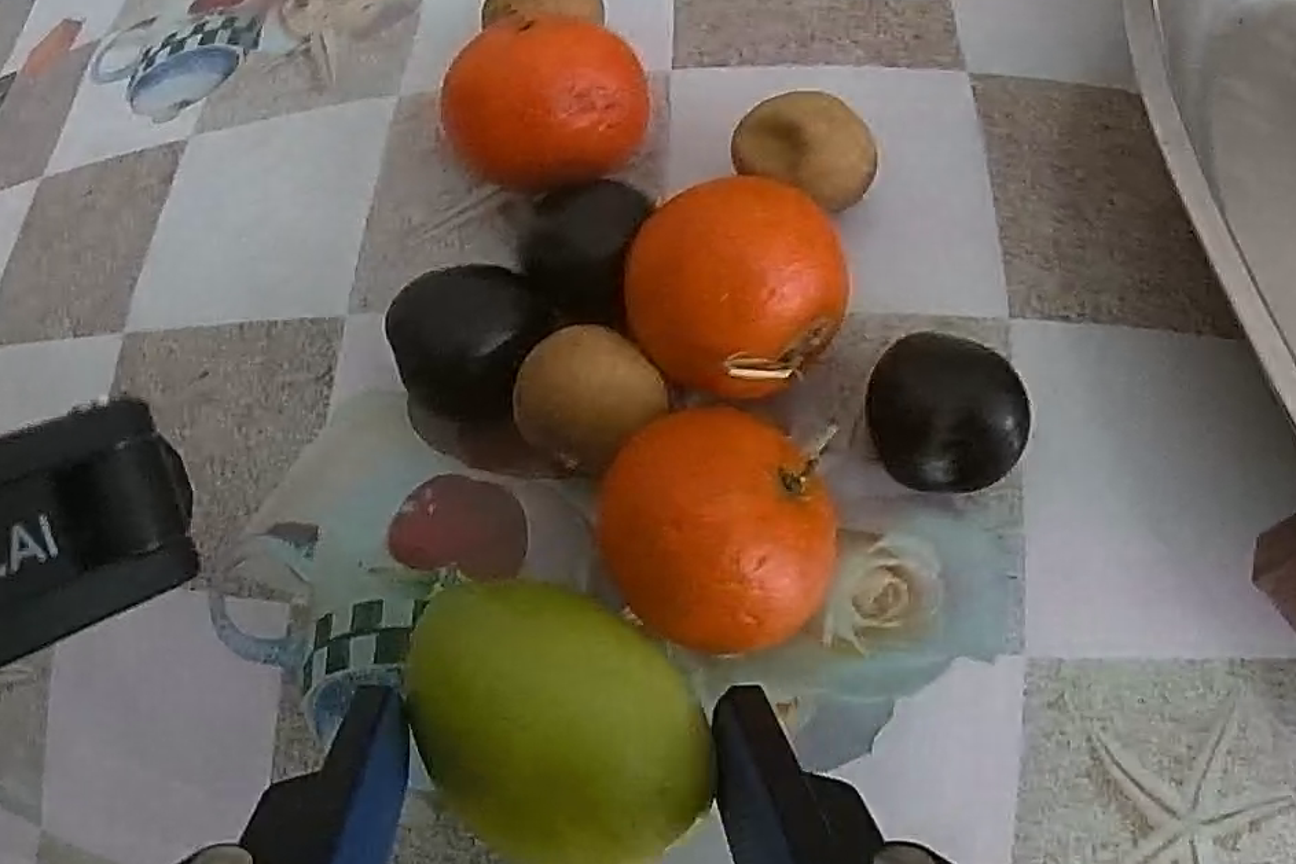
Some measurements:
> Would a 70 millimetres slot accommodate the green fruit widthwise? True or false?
true
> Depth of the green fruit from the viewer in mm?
105 millimetres
